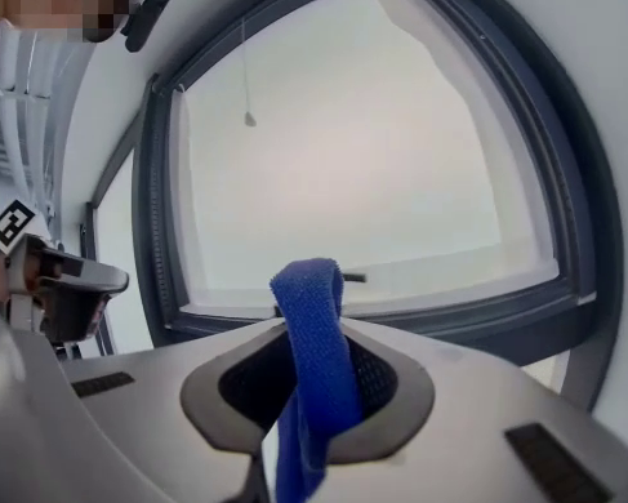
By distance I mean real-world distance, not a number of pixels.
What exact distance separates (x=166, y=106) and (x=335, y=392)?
83.1 cm

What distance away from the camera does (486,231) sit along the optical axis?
21.8 centimetres

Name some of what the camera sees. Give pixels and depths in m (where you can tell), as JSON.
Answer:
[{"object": "pull cord", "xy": [246, 78]}, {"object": "cloth", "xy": [312, 354], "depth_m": 0.081}]

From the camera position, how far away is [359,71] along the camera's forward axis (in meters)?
0.25

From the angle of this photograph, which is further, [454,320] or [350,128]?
[350,128]

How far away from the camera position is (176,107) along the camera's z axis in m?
0.47

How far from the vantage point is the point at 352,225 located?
0.985 feet

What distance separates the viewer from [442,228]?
9.64 inches

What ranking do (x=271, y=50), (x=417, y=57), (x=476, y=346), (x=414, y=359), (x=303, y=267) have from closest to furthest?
(x=414, y=359), (x=303, y=267), (x=476, y=346), (x=417, y=57), (x=271, y=50)

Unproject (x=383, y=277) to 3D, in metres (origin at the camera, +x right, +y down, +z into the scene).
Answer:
(0.107, 0.042, 0.292)

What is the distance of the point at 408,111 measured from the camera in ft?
0.77

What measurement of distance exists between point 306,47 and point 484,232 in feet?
1.60

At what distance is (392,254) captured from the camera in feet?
0.92

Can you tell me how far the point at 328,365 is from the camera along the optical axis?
78mm

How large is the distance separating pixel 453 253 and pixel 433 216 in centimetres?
6.0

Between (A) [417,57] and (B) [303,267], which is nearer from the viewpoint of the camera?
(B) [303,267]

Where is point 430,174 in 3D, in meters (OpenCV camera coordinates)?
(0.167, -0.106, 0.240)

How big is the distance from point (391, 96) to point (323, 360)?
1.163 ft
